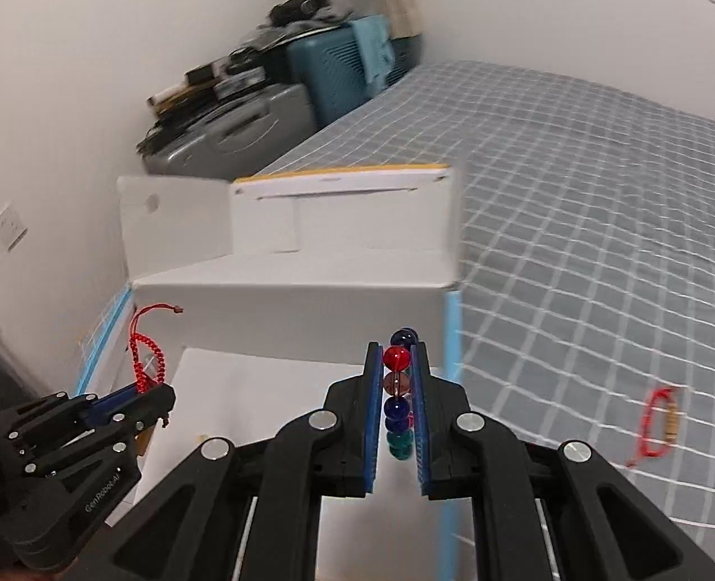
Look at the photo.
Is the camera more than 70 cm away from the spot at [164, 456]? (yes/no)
no
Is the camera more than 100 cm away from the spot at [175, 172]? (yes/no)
no
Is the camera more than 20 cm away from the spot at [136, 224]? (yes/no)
yes
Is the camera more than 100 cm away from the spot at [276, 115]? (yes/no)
no
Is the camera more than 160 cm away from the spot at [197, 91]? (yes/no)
no
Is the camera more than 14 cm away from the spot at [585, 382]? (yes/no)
yes
